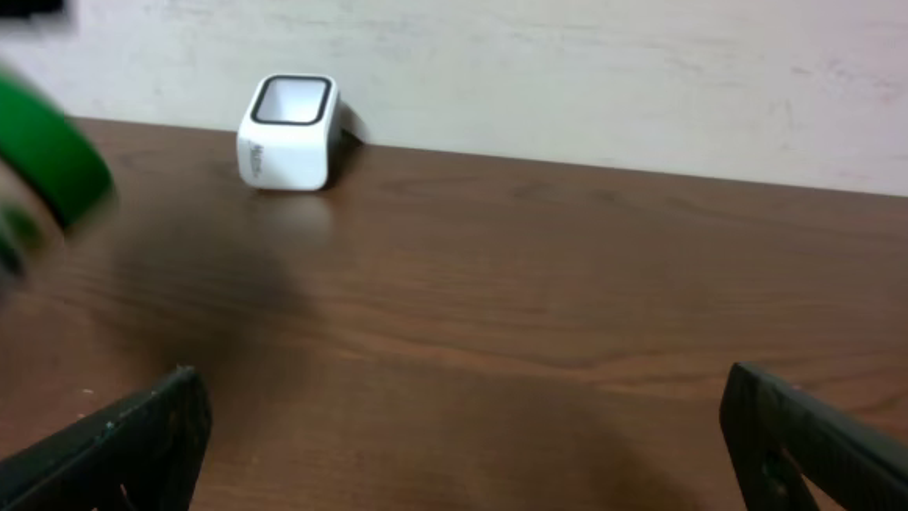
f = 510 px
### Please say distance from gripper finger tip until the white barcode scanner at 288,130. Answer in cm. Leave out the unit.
44.0

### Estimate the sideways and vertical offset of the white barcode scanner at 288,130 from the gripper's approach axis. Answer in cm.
left 16.6, down 4.5

